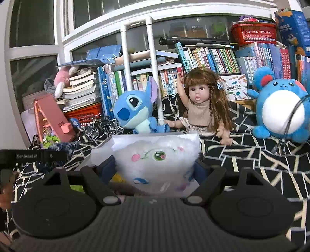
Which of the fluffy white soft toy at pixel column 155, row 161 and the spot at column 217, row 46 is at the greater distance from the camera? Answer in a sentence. Of the fluffy white soft toy at pixel column 155, row 161 and the spot at column 217, row 46, the more distant from the viewpoint is the spot at column 217, row 46.
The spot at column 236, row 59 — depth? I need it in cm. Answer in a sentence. Along the camera's viewing axis, the spot at column 236, row 59 is 48.4 centimeters out.
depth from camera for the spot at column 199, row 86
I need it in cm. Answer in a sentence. From where the picture was taken, the spot at column 199, row 86 is about 39.7 centimeters away.
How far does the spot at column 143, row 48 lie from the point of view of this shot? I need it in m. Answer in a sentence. Looking through the camera, the spot at column 143, row 48 is about 0.742 meters away.
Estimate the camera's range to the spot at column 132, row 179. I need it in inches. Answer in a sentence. The camera is separated from the spot at column 132, row 179 by 4.8 inches.
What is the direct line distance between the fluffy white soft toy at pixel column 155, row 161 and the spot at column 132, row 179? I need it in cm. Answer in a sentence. Going straight from the fluffy white soft toy at pixel column 155, row 161 to the spot at column 132, row 179 covers 2.7 centimeters.
